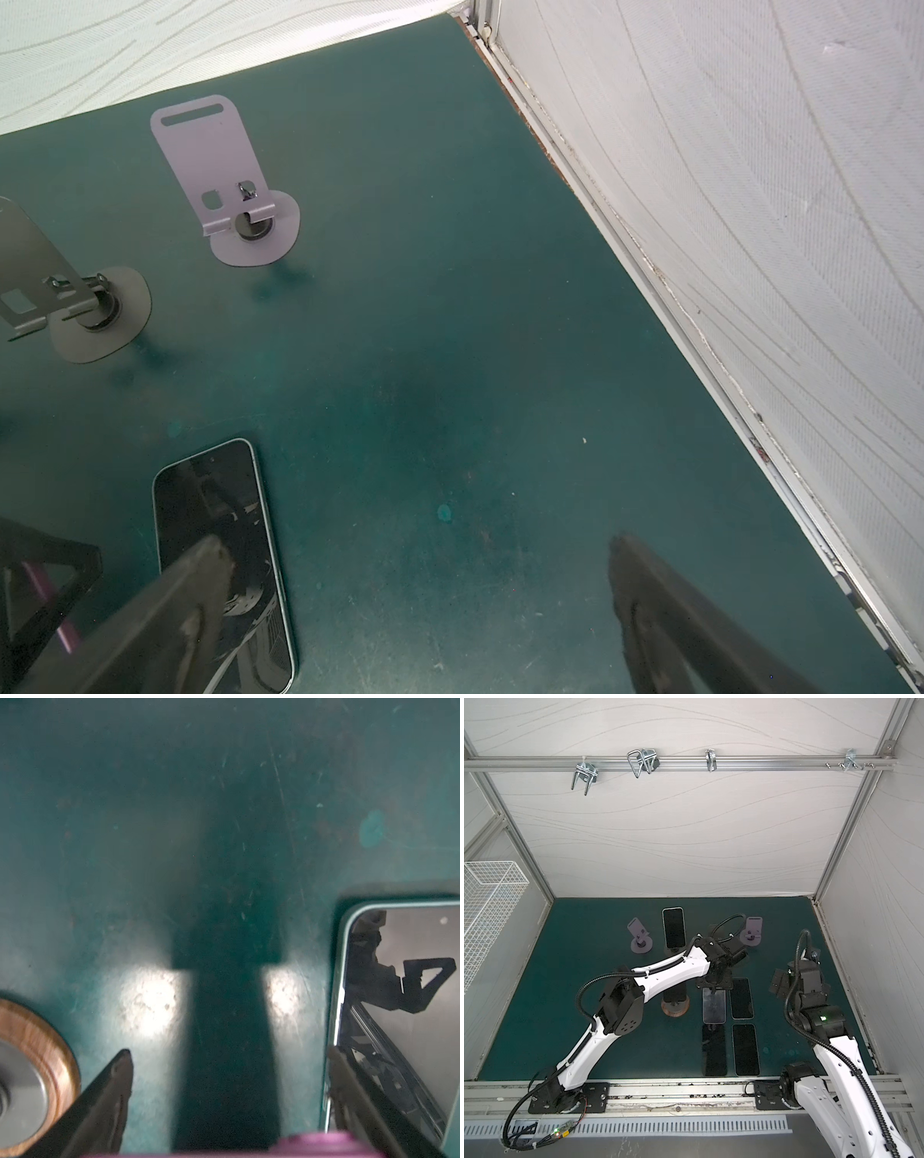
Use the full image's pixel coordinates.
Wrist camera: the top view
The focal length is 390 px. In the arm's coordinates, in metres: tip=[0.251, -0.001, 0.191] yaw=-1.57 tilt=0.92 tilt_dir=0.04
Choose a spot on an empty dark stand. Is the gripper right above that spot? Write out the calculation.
Empty dark stand: at (6, 265)
Where the gripper would land: (427, 546)
Gap right in the picture ≈ -0.277 m
Gap up in the picture ≈ 0.160 m
Picture right, in the arm's axes = (cos(yaw), sin(yaw)) = (cos(-1.57), sin(-1.57)) = (0.001, -1.000)
Picture up, in the arm's axes = (-sin(yaw), cos(yaw)) = (1.000, 0.001)
Move = gap right × picture right + gap up × picture up = -0.277 × (0.001, -1.000) + 0.160 × (1.000, 0.001) = (0.160, 0.277) m
Goal = tip + move = (0.251, -0.001) + (0.160, 0.277) = (0.411, 0.276) m
Distance to move = √(0.160² + 0.277²) = 0.320 m
Lined up (within 0.02 m)? 0.320 ≥ 0.02, so no
